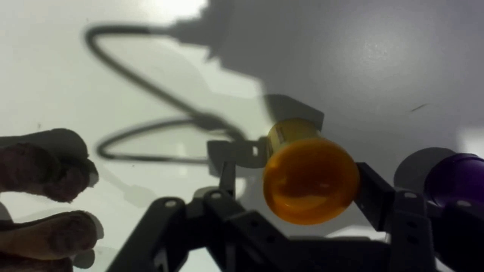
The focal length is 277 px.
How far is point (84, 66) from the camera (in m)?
0.17
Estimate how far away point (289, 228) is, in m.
0.23
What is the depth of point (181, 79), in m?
0.17
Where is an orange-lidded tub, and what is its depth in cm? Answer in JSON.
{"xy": [310, 181], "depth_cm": 14.7}
